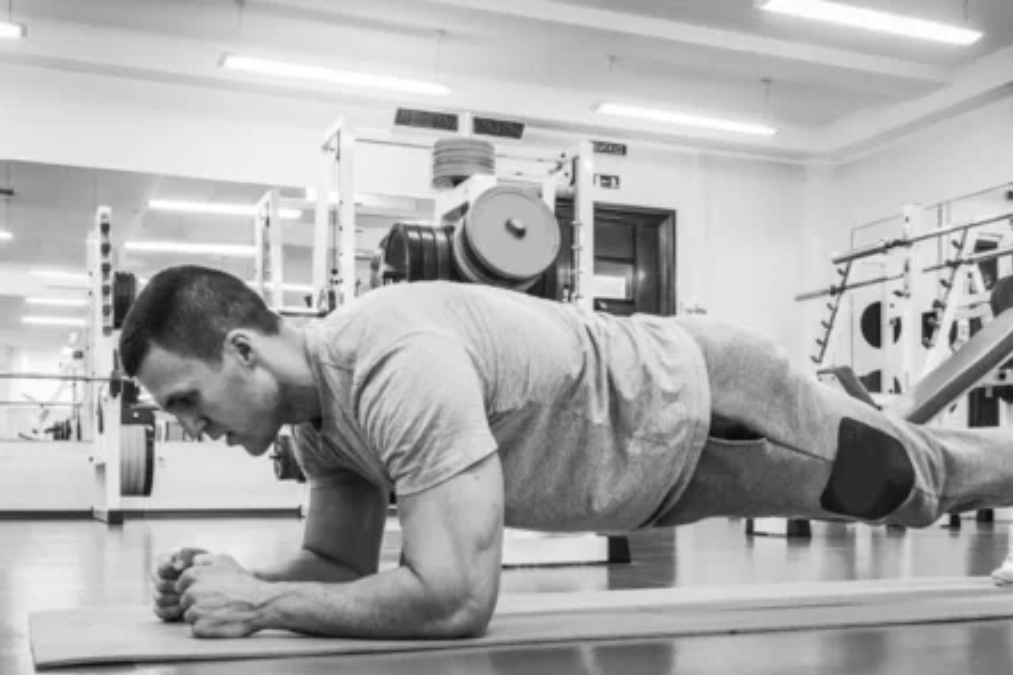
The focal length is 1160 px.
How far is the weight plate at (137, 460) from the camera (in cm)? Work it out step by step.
Edges: (137, 424), (137, 497)
Physical size ≈ 37.7 cm
Apparent size = 497 − 424 = 73 px
Depth = focal length × physical size / apparent size = 1160 × 37.7 / 73 = 599.1 cm
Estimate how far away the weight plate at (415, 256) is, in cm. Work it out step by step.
Edges: (415, 225), (417, 280)
Physical size ≈ 18.5 cm
Apparent size = √((417 − 415)² + (280 − 225)²) = 55 px
Depth = focal length × physical size / apparent size = 1160 × 18.5 / 55 = 390.2 cm
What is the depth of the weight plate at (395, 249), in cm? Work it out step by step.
Edges: (394, 223), (392, 283)
Physical size ≈ 20.2 cm
Apparent size = √((394 − 392)² + (283 − 223)²) = 60 px
Depth = focal length × physical size / apparent size = 1160 × 20.2 / 60 = 390.5 cm
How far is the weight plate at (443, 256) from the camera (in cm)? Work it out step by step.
Edges: (442, 225), (447, 280)
Physical size ≈ 18.5 cm
Apparent size = √((447 − 442)² + (280 − 225)²) = 55 px
Depth = focal length × physical size / apparent size = 1160 × 18.5 / 55 = 390.2 cm
